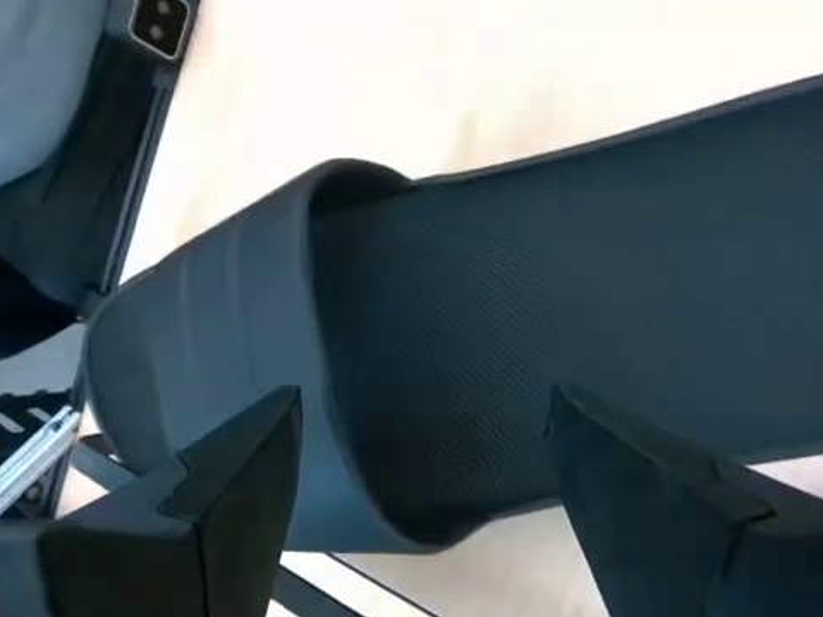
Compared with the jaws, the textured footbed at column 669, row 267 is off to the right.
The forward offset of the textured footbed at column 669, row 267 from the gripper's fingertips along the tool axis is 34 mm.
